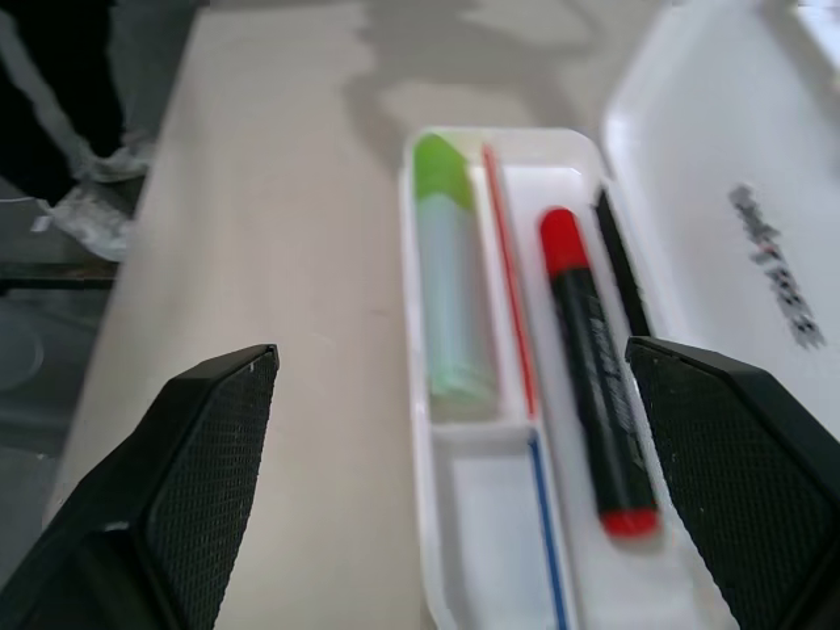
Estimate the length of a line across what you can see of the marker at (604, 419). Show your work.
Actual span ≈ 13.1 cm
Opposite edges: (552, 208), (634, 536)
Apparent span = √((634 − 552)² + (536 − 208)²) = 338 px
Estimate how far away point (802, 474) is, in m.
0.060
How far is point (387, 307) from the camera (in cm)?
21.2
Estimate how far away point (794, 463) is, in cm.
6.1
